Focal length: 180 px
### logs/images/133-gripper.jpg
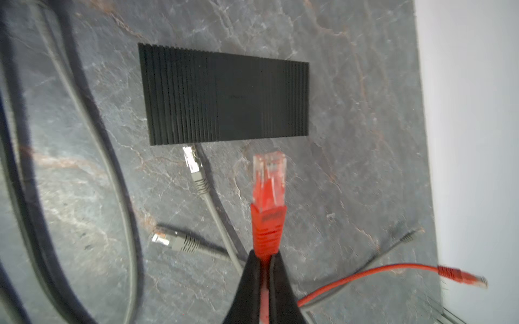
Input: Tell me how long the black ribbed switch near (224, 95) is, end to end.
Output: 138 millimetres
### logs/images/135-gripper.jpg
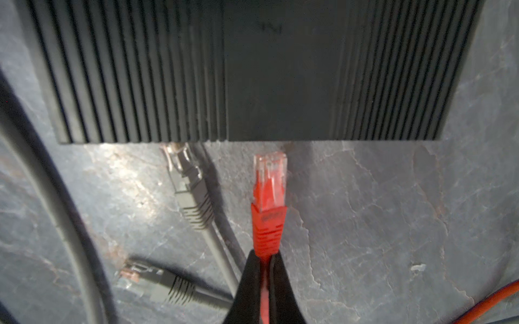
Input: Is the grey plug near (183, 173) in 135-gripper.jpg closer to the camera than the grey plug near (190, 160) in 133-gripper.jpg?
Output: yes
